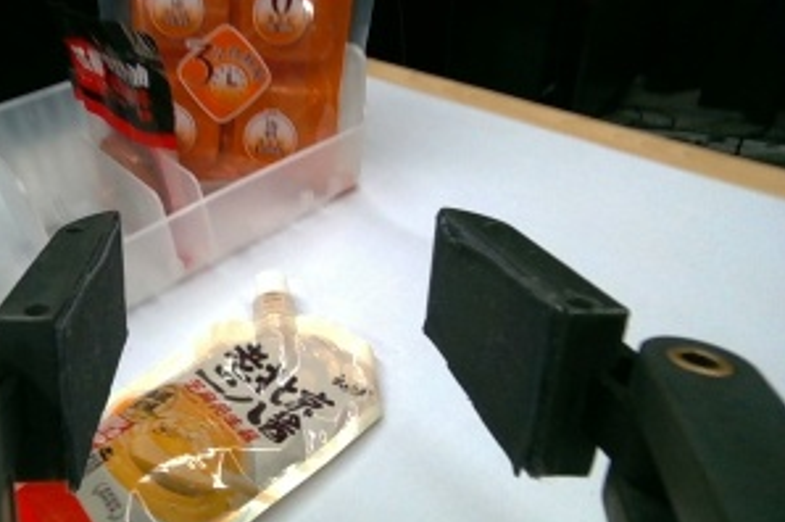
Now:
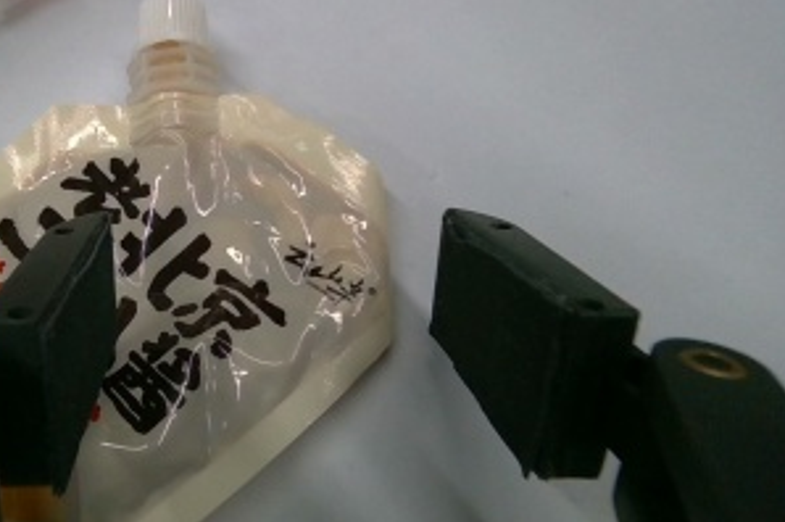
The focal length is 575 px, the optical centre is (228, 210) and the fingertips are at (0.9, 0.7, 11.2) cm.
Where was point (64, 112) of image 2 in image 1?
[220, 323]
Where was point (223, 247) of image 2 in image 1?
[303, 380]
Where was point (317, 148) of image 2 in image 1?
[343, 338]
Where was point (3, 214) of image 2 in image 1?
[198, 367]
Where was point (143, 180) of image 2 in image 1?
[264, 352]
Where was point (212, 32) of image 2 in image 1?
[289, 288]
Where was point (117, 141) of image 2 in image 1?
[248, 336]
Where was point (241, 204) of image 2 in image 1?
[310, 361]
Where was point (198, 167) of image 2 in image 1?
[289, 347]
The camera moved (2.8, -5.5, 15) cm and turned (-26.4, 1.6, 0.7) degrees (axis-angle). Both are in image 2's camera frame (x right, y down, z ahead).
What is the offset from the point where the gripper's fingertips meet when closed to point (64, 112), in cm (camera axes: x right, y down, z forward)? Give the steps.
In image 1: (220, 323)
Lens distortion: small
Without the rotation = (220, 323) rotated by (26.4, -1.6, -0.7) degrees = (203, 53)
Parallax in x = 203 - 64 = 139 px
Pixels from centre = 203 - 228 = -25 px
Depth = (focal length * move right - pixels from centre * move ahead) / parallax = (575 * 2.8 - (-25) * 15) / 139 = (1610 - (-375)) / 139 = 1985 / 139 = 14.3 cm
Right of the camera = (x - centre x) * depth / focal length = (64 - 228) * 14.3 / 575 = -4.1 cm
Down from the camera = (y - centre y) * depth / focal length = (112 - 210) * 14.3 / 575 = -2.4 cm
Offset = (right, down, depth) - fingertips = (-4.1, -2.4, 14.3) - (0.9, 0.7, 11.2) = (-5.0, -3.1, 3.1) cm
Between the fingers? no
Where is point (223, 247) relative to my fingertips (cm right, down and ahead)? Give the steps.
In image 1: (303, 380)
Lens distortion: small
Without the rotation = (303, 380) rotated by (26.4, -1.6, -0.7) degrees = (285, 108)
Parallax in y = 108 - 247 = -139 px
Pixels from centre = 108 - 210 = -102 px
Depth = (focal length * move down - pixels from centre * move ahead) / parallax = (575 * (-5.5) - (-102) * 15) / (-139) = (-3162.5 - (-1530)) / (-139) = -1632.5 / (-139) = 11.7 cm
Right of the camera = (x - centre x) * depth / focal length = (223 - 228) * 11.7 / 575 = -0.1 cm
Down from the camera = (y - centre y) * depth / focal length = (247 - 210) * 11.7 / 575 = 0.8 cm
Offset = (right, down, depth) - fingertips = (-0.1, 0.8, 11.7) - (0.9, 0.7, 11.2) = (-1.0, 0.1, 0.5) cm
Between the fingers? yes
